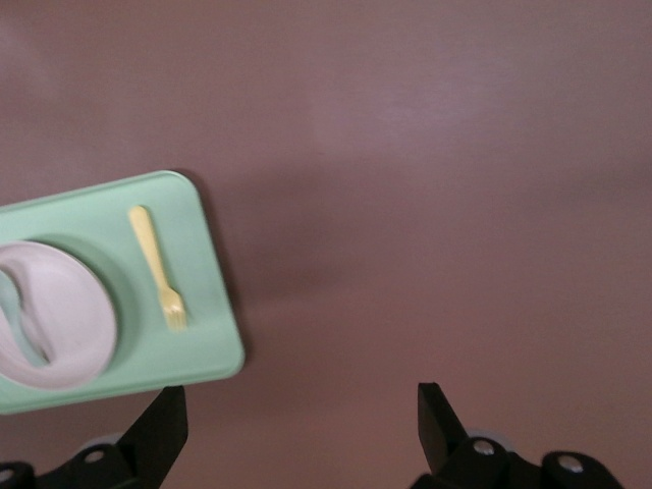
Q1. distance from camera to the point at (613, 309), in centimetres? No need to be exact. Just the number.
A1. 46

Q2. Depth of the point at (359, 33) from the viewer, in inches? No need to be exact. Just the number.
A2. 16

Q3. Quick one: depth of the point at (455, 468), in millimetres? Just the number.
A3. 95

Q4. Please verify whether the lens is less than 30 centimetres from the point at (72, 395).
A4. Nope.

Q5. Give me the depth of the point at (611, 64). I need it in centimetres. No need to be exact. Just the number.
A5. 40

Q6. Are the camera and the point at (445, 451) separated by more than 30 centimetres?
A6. Nope.

